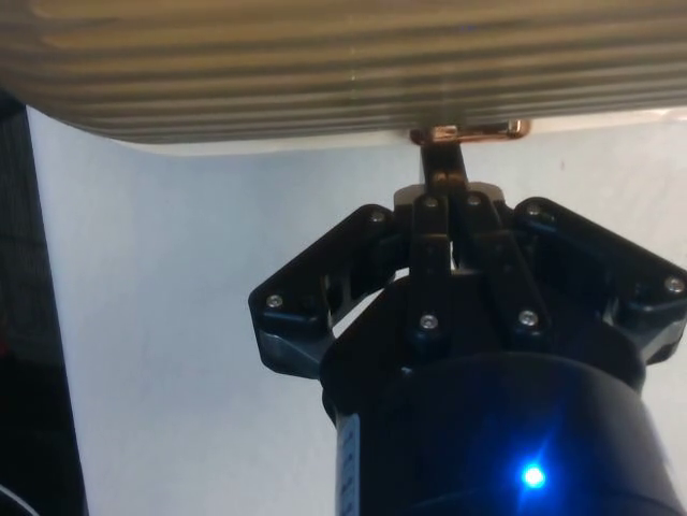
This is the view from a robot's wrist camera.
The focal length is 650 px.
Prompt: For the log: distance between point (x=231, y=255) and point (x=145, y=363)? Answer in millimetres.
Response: 121 millimetres

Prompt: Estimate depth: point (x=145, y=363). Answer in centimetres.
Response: 49.9 centimetres

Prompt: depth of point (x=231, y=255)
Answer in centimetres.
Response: 44.8 centimetres

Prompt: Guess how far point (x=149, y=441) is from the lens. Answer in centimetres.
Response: 53.6 centimetres

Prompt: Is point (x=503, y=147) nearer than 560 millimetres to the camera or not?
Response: Yes

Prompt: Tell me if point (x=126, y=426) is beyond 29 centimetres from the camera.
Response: Yes

